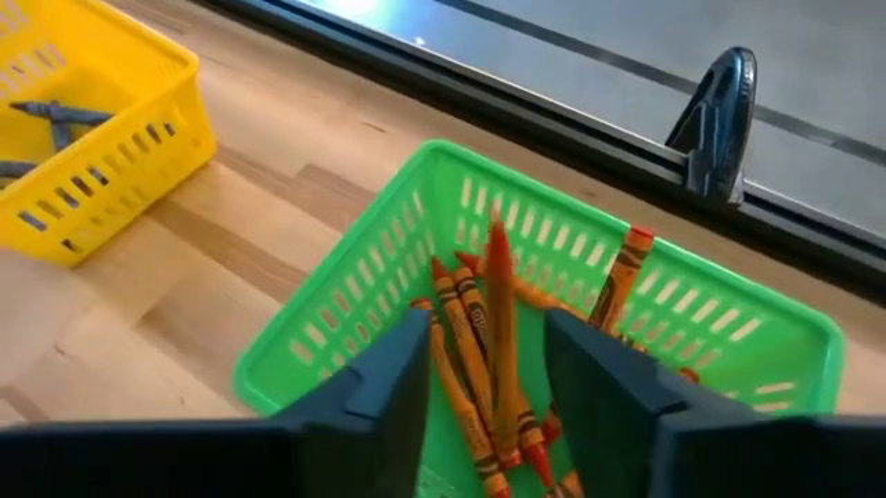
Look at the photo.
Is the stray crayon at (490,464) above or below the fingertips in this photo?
Below.
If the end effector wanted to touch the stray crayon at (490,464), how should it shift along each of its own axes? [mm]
4 right, 76 down, 30 forward
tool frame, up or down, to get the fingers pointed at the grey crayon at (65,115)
up
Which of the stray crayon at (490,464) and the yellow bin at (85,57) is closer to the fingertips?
stray crayon
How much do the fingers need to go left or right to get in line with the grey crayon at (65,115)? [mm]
219 left
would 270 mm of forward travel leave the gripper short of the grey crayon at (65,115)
Nope.
